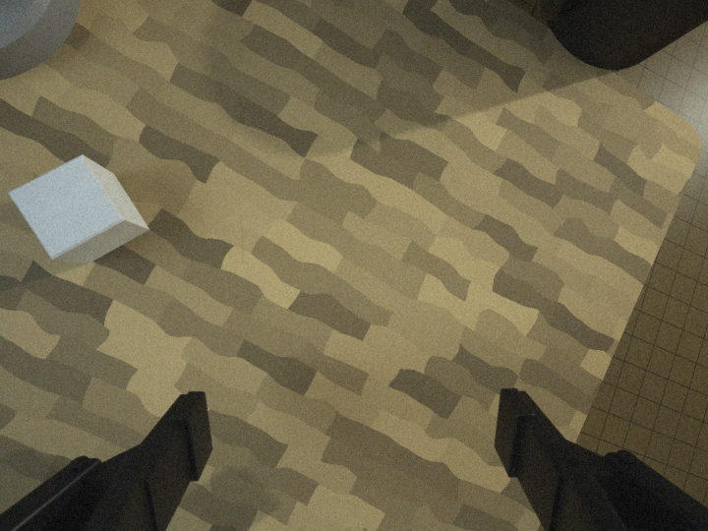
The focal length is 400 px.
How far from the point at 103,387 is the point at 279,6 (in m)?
0.197

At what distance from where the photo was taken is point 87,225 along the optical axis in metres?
0.150

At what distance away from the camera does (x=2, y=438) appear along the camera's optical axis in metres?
0.168

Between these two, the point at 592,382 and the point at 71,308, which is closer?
the point at 71,308

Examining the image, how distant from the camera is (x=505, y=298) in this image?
0.208 metres

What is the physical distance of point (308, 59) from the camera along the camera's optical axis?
7.74 inches

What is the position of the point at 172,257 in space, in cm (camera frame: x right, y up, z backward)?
(-8.3, 0.4, -18.2)

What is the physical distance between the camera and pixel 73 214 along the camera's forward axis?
0.150 meters

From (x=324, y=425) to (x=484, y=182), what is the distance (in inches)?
5.81

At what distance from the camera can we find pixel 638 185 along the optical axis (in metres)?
0.224

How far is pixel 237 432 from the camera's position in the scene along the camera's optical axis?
18.4 cm

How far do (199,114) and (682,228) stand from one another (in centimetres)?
27.0

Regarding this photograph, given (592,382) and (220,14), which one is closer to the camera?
(220,14)

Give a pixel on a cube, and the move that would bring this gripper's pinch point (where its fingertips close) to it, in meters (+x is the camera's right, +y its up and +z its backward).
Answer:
[79,210], offset (-0.104, 0.078, -0.002)

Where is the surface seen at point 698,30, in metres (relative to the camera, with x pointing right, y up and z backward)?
(0.205, 0.139, -0.236)

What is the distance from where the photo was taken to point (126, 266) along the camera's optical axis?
0.179 metres

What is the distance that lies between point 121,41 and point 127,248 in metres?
0.096

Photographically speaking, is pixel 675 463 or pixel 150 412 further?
pixel 675 463
